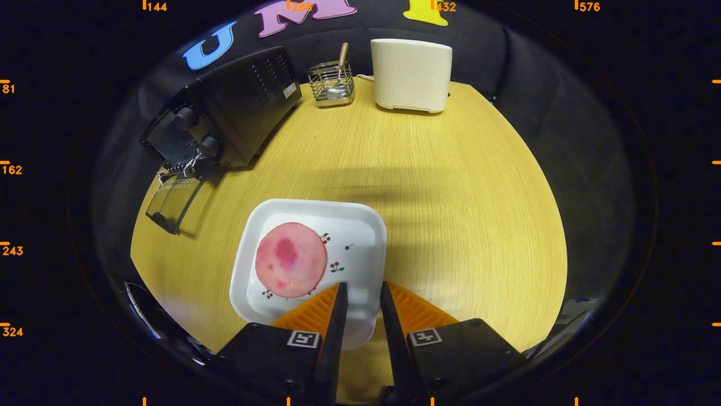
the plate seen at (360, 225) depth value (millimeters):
185
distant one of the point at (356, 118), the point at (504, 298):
point at (356, 118)
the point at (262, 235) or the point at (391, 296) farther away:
point at (262, 235)
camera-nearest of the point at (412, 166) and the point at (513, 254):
point at (513, 254)
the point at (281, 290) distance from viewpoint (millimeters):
157
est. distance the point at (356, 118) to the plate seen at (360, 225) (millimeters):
216
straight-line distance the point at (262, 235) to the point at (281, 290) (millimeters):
75
